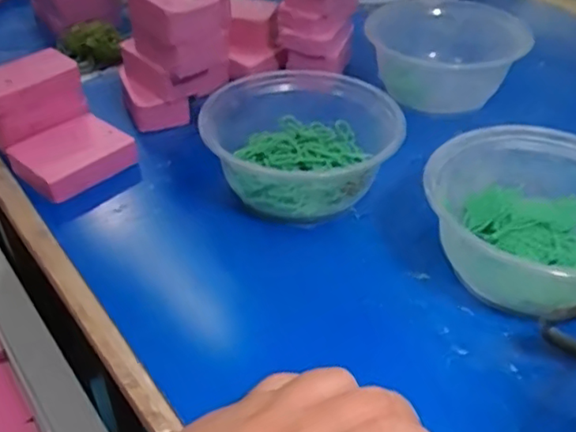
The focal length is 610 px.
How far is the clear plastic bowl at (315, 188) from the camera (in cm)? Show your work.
Endpoints: (198, 131), (406, 131)
Physical span ≈ 15.4 cm
Span in pixels = 406 - 198 = 208 px
Distance = focal length * physical span / span in pixels = 610 * 15.4 / 208 = 45.2 cm
